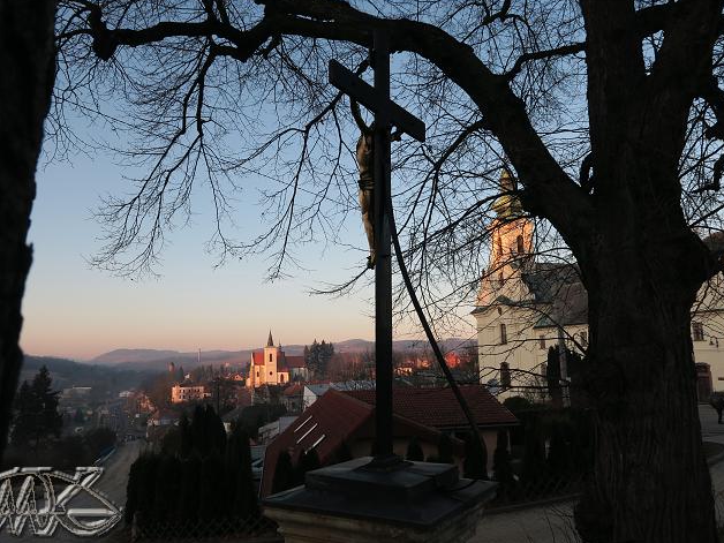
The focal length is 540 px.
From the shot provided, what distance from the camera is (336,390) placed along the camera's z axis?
2288cm

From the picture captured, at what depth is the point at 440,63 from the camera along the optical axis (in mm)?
4509

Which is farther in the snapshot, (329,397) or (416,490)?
(329,397)

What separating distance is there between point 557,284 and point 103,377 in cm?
3660

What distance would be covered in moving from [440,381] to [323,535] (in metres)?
2.84

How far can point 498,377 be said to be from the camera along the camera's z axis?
17.4 ft

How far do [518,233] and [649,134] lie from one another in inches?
117

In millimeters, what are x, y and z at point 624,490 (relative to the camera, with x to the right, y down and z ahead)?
(1557, 1300, 3229)

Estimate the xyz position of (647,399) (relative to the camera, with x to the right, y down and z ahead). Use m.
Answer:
(1.71, 0.77, 3.26)

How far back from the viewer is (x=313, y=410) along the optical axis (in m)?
23.7

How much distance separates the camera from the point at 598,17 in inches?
151

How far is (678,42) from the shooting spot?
3.48m

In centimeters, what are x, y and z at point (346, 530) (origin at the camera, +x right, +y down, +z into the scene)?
(-6, 106, 222)

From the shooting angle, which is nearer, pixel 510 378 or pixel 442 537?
pixel 442 537

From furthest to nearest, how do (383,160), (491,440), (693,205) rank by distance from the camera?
(491,440) → (693,205) → (383,160)

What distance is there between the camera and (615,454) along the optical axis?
3328mm

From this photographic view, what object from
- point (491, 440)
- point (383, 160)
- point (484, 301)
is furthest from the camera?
point (491, 440)

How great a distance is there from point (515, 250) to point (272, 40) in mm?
3689

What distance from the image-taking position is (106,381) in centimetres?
3403

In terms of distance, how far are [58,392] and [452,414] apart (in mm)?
26482

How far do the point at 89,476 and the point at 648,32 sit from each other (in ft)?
16.4

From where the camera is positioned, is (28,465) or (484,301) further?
(484,301)

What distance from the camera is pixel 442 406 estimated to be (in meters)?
17.2
